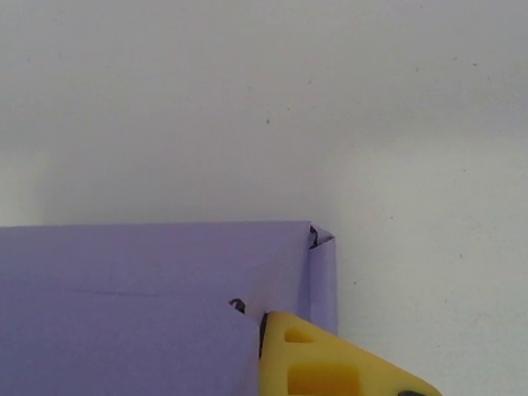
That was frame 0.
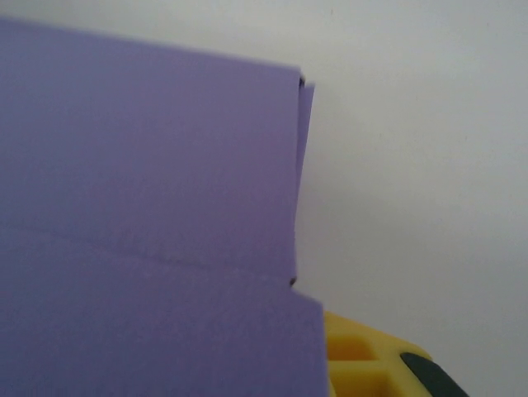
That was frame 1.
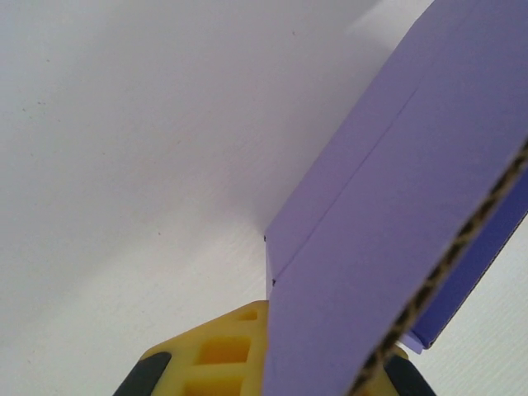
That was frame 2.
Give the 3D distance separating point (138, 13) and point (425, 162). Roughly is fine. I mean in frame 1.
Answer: Roughly 18 centimeters.
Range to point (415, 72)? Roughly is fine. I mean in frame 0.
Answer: 21 centimeters, roughly.
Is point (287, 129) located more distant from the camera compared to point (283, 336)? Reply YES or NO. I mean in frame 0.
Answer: YES
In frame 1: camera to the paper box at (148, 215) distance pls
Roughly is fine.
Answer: Maybe 11 centimeters.
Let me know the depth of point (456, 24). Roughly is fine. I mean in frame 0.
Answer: The depth is 21 centimeters.
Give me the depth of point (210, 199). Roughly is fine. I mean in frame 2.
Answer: Close to 20 centimeters.
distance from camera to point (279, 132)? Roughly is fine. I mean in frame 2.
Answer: Somewhere near 21 centimeters.
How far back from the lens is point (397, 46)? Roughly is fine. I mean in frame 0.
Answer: I'd say 22 centimeters.
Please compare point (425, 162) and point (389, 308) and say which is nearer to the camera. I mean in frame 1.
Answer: Point (389, 308) sits closer.
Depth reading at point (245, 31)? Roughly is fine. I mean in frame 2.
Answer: About 21 centimeters.
